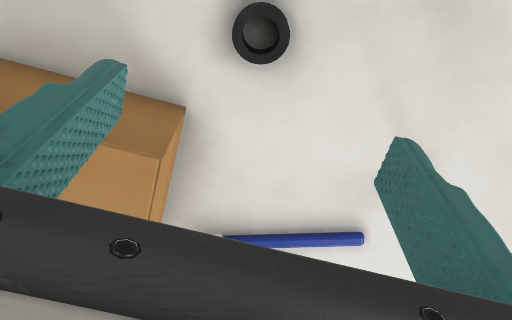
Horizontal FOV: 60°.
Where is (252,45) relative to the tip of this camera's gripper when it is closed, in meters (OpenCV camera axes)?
(-0.003, -0.070, 0.140)

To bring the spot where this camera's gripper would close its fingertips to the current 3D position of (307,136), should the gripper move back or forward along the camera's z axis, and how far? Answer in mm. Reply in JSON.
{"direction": "forward", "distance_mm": 171}

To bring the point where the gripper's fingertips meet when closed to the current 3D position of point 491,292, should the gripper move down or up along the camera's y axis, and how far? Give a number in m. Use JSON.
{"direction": "down", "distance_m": 0.045}

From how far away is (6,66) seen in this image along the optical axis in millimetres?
320

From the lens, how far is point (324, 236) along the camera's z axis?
39.1 centimetres

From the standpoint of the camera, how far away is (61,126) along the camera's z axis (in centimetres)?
11.8

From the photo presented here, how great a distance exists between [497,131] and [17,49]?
1.217 feet

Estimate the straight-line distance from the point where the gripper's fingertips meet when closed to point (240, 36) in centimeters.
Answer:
14.1

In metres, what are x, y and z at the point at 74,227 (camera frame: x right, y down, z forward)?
(-0.028, 0.010, 0.069)

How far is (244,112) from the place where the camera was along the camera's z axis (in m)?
0.348

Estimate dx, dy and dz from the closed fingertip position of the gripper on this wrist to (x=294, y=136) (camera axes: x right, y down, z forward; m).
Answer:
(0.030, -0.005, 0.172)

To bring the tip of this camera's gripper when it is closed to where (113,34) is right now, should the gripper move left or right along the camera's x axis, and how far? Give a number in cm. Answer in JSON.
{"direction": "left", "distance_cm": 10.4}

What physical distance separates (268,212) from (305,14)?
0.168 metres

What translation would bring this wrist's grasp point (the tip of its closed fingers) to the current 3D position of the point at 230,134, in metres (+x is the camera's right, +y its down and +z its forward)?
(-0.021, -0.007, 0.172)

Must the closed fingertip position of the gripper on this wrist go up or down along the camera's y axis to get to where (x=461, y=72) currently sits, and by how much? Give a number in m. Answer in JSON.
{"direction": "up", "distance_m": 0.051}

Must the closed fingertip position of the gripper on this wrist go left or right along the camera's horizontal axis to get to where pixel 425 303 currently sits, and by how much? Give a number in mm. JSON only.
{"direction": "right", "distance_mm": 28}

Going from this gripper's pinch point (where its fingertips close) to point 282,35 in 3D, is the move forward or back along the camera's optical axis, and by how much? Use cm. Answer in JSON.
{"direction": "forward", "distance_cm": 12.1}

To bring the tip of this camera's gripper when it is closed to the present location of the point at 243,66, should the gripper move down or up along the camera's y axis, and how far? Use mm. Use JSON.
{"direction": "up", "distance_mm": 56}

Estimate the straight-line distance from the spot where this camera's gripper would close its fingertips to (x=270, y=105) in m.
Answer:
0.163

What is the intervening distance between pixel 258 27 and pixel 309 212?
0.163 meters
